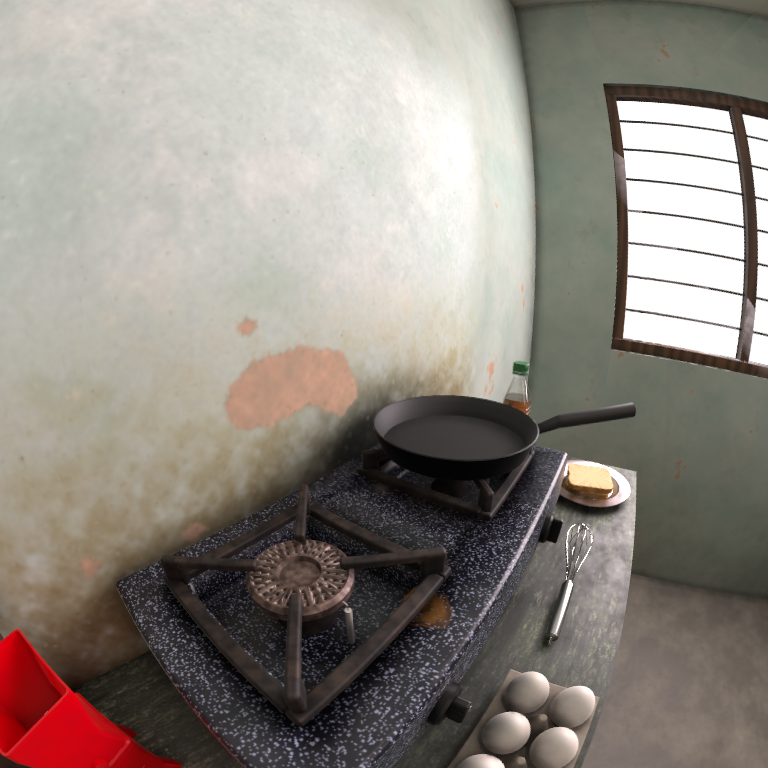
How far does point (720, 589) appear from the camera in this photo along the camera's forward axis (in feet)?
3.13

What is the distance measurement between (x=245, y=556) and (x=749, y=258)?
1.66 meters

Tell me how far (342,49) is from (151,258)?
1.359 ft

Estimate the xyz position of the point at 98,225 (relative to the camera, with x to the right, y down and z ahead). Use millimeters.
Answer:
(-239, -133, 214)

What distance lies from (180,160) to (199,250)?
9.4cm

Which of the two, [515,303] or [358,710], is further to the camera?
[515,303]

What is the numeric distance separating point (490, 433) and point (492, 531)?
184mm

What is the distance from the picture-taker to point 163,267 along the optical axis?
0.27 m

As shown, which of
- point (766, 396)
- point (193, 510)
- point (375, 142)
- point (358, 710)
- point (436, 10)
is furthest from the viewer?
point (766, 396)

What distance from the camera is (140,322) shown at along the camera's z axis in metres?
0.27

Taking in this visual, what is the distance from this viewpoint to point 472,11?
2.083 ft

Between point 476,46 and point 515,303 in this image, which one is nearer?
point 476,46

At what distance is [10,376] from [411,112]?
0.68m

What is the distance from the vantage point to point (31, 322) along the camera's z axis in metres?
0.18

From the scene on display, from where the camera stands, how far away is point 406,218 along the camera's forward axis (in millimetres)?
559

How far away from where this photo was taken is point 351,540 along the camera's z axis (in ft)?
1.16

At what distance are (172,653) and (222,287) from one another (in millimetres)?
338

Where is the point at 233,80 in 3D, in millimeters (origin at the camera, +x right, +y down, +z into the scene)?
(-162, -326, 266)

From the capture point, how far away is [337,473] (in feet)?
1.61

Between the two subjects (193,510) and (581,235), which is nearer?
(193,510)

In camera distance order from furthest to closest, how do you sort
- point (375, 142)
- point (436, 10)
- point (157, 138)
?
point (436, 10) → point (375, 142) → point (157, 138)

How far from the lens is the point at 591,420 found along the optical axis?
0.45m

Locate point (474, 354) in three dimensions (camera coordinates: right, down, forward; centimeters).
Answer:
(22.7, -7.4, 88.3)
